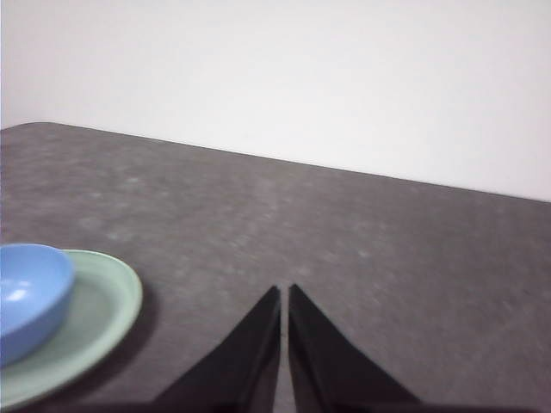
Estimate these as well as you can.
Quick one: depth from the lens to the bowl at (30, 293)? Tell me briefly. Somewhere near 0.380 meters.
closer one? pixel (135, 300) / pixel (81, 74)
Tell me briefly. Pixel (135, 300), I think.
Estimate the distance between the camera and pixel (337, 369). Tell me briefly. 0.076 meters from the camera.
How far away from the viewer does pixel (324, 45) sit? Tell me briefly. Roughly 0.677 meters from the viewpoint.
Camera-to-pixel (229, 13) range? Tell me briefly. Close to 0.701 meters.
